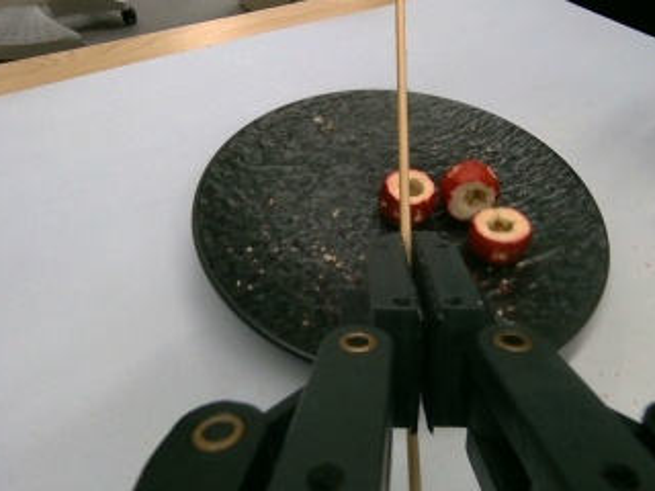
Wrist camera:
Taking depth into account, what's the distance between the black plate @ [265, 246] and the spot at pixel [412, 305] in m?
0.144 metres
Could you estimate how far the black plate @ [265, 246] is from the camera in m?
0.214 metres
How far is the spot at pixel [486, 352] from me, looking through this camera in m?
0.066 metres
